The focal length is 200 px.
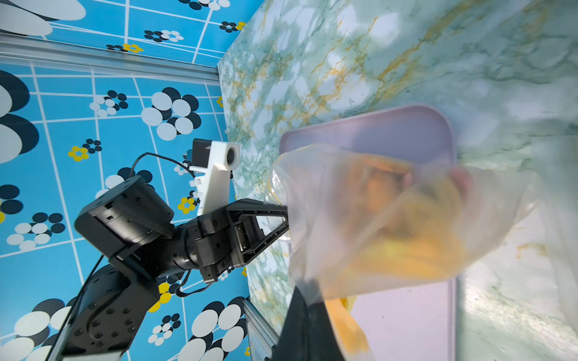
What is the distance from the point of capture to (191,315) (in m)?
0.618

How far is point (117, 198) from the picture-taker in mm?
221

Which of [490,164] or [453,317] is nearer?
[490,164]

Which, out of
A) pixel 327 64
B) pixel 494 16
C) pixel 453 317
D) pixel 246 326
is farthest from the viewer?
pixel 246 326

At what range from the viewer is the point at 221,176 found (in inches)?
9.56

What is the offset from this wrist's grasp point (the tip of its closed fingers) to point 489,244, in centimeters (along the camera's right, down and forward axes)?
(15.4, 0.1, 7.0)

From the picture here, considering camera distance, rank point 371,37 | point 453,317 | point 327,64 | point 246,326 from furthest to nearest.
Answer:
point 246,326 > point 327,64 > point 371,37 > point 453,317

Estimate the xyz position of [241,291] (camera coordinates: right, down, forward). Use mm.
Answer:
(-207, 378, 710)

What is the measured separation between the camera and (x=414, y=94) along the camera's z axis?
195 mm

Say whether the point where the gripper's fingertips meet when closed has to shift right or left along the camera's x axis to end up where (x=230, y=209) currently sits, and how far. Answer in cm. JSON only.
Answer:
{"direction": "left", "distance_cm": 7.9}

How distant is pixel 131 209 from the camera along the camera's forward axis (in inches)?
8.87

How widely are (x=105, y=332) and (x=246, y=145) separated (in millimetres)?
370

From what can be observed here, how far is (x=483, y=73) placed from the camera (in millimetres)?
156

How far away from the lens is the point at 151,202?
0.243 meters

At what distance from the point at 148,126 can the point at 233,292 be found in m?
0.552

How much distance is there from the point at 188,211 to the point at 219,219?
47.0 centimetres

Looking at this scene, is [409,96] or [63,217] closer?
[409,96]

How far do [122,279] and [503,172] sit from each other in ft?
1.282

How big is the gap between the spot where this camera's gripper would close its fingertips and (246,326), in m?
0.799

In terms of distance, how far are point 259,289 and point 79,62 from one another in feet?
2.224

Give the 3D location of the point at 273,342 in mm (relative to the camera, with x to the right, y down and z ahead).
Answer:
(-72, 417, 542)

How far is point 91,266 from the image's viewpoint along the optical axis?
19.06 inches

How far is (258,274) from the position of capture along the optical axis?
0.563m

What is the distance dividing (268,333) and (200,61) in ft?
2.430

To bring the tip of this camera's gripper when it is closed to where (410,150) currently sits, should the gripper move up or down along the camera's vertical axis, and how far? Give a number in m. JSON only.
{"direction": "up", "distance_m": 0.075}

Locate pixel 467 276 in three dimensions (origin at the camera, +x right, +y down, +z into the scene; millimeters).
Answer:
(150, 84, 181)

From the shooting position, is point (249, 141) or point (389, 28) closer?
point (389, 28)
